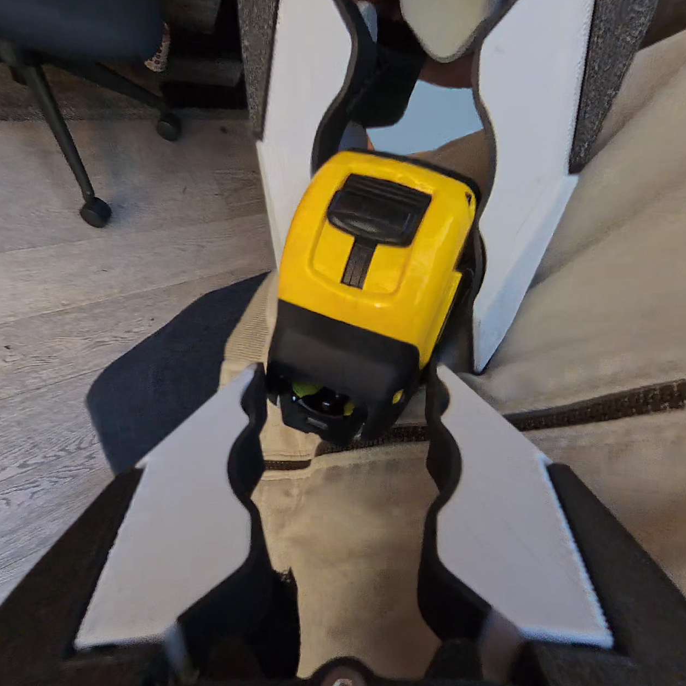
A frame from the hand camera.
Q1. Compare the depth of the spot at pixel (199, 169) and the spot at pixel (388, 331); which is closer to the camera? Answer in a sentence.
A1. For the spot at pixel (199, 169) versus the spot at pixel (388, 331), closer to the camera is the spot at pixel (388, 331).

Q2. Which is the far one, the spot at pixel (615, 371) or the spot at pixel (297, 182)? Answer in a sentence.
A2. Comparing the spot at pixel (615, 371) with the spot at pixel (297, 182), the object at greater depth is the spot at pixel (297, 182).

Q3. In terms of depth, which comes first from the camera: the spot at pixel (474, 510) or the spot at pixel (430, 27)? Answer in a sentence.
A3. Between the spot at pixel (474, 510) and the spot at pixel (430, 27), the one that comes first in depth is the spot at pixel (474, 510).

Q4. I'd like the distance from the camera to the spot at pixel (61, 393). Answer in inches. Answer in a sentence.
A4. The camera depth at the spot at pixel (61, 393) is 40.7 in.

